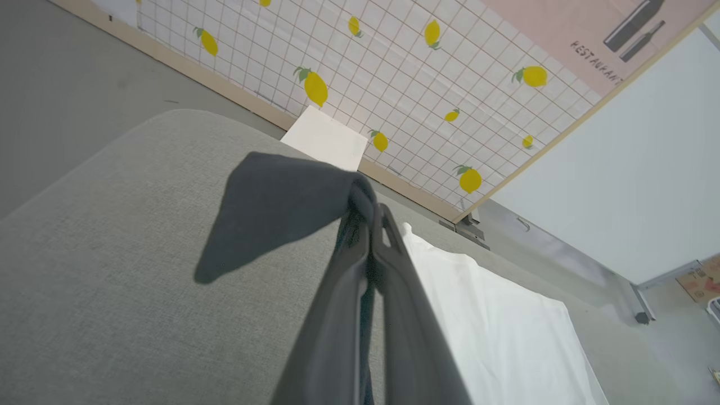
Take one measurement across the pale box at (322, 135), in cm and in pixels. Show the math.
Real size: about 22.2 cm
Opposite edges: (295, 122), (362, 156)
Size in the image = sqrt((362 - 295)^2 + (156 - 122)^2) = 75 px
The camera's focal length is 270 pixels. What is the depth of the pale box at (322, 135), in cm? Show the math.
Depth = focal length * real size / size in the image = 270 * 22.2 / 75 = 79.9 cm
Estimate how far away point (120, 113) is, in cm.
73.1
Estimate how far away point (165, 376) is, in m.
0.197
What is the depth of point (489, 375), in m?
0.308
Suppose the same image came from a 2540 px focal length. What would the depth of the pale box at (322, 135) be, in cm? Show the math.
Depth = focal length * real size / size in the image = 2540 * 22.2 / 75 = 751.8 cm
